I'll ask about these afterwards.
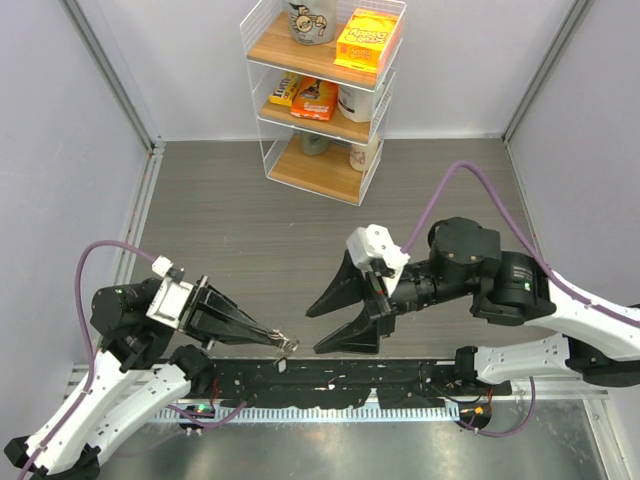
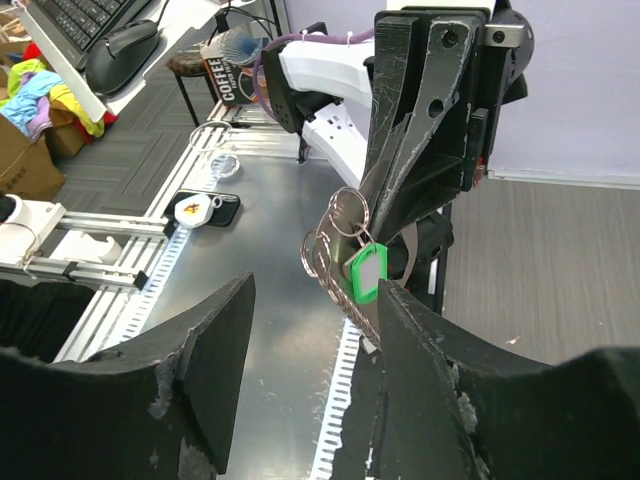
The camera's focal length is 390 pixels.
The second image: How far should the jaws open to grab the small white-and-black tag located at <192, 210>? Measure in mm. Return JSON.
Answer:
{"estimate_mm": 78}
